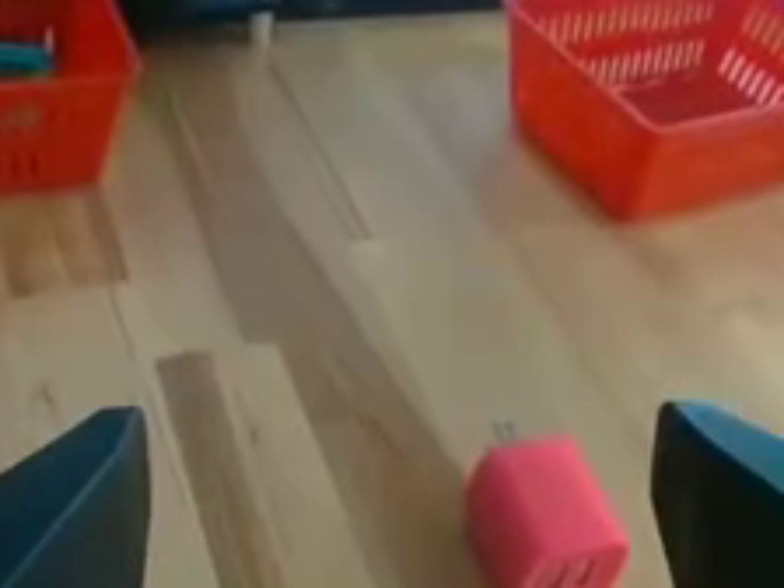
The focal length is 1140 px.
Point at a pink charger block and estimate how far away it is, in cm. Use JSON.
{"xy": [547, 533], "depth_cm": 31.7}
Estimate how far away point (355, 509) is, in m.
0.357
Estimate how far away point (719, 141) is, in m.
0.469
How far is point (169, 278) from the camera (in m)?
0.428
